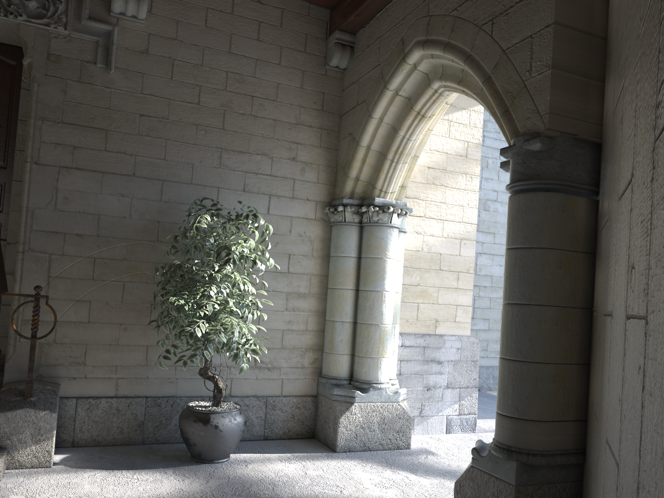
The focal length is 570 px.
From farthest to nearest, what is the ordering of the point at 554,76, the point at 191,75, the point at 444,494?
the point at 191,75
the point at 444,494
the point at 554,76

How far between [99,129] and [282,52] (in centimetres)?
139

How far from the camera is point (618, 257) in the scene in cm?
157

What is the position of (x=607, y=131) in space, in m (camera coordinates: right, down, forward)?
(1.04, -0.55, 2.17)

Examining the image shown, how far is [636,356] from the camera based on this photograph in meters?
1.15

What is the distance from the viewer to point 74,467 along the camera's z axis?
3.16m

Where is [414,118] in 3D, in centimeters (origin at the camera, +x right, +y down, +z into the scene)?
(53, -100, 368)

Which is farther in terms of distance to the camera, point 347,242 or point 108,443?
point 347,242

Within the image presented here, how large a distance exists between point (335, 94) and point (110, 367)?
248 cm

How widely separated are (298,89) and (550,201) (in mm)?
2382

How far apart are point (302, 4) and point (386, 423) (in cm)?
305

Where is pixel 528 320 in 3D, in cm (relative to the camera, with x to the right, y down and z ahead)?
(80, 18, 233)

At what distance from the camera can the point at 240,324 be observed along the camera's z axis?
3.47 m

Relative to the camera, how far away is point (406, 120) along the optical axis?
3.70 meters

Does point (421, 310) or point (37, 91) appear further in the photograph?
point (421, 310)

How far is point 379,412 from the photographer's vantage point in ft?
13.0

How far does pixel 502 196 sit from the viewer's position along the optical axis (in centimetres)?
734

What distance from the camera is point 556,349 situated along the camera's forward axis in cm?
233

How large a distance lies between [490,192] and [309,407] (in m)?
4.28

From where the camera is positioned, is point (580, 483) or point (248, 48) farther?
point (248, 48)

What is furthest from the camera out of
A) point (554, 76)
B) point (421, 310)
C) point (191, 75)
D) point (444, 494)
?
point (421, 310)

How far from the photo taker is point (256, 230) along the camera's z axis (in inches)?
147

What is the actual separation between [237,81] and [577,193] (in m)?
2.50
